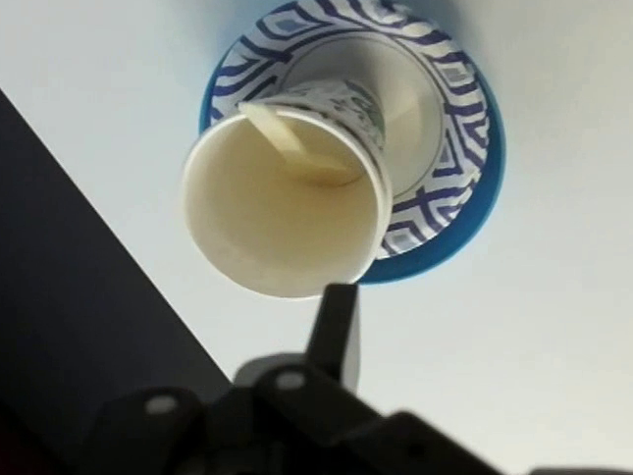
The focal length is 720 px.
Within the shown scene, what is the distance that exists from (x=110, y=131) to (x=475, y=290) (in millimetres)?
273

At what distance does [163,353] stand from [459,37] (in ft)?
1.994

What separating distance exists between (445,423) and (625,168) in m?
0.259

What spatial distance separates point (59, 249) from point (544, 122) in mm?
597

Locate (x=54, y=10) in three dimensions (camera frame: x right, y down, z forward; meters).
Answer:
(-0.157, -0.139, 0.465)

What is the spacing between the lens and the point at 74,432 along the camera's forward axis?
1.003 metres

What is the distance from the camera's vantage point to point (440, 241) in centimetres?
43.0

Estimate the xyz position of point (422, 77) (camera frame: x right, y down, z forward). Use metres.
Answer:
(0.060, -0.090, 0.399)

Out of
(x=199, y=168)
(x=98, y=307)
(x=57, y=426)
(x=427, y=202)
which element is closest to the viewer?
(x=199, y=168)

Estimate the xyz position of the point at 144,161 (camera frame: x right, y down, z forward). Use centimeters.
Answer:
(-11.4, -5.2, 50.8)

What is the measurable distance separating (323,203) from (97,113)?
18.8 cm

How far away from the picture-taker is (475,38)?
0.423 m

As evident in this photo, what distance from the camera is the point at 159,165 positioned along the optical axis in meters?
0.507

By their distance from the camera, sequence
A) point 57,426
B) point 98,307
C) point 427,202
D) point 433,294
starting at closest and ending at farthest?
1. point 427,202
2. point 433,294
3. point 98,307
4. point 57,426

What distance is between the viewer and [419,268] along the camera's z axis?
438 millimetres

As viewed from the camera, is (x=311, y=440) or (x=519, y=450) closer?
(x=311, y=440)

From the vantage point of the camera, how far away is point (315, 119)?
0.936ft

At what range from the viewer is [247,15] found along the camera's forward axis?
0.443m

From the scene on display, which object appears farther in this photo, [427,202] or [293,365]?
[427,202]

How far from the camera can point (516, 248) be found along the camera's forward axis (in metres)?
0.490

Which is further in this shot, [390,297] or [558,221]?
[390,297]

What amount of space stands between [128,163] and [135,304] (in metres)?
0.391

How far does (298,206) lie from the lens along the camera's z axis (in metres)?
0.387
